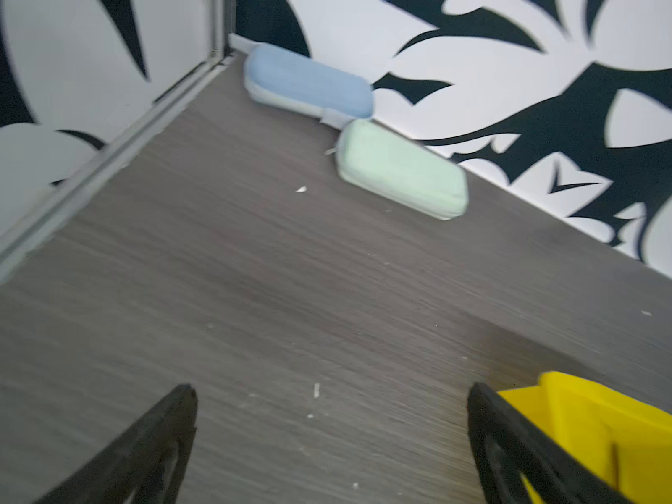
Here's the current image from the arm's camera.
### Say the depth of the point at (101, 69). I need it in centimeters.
It's roughly 28.1cm from the lens.

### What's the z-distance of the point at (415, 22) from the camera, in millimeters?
388mm or so.

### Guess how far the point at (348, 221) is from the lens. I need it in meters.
Looks like 0.339m.

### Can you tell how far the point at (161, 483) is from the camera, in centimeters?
7.9cm from the camera.

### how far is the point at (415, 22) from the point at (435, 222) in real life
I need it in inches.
10.2in

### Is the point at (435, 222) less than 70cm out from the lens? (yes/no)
yes

